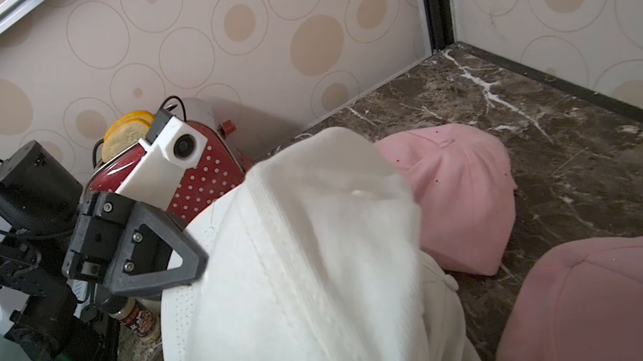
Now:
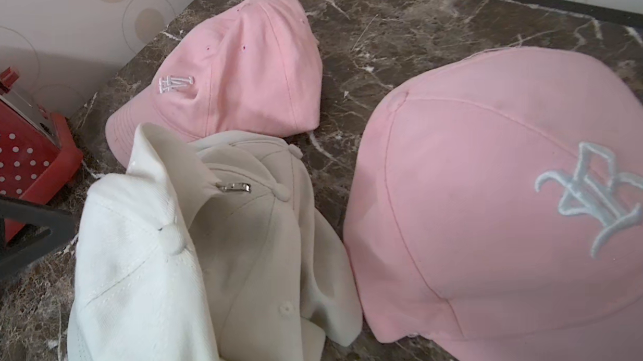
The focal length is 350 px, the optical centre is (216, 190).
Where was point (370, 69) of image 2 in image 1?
[569, 201]
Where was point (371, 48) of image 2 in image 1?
[573, 180]
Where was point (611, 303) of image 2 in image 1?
out of view
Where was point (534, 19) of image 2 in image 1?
out of view
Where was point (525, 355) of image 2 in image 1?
out of view
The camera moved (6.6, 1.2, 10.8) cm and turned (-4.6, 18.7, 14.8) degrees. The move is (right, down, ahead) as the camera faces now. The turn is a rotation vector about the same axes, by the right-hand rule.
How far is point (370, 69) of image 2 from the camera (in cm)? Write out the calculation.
Same point in image 1: (569, 201)
Lens distortion: small, but non-square pixels can throw off triangulation
Estimated depth ≈ 34.7 cm
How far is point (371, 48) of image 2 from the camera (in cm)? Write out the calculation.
Same point in image 1: (573, 180)
Lens distortion: small, but non-square pixels can throw off triangulation
Estimated depth ≈ 36.0 cm
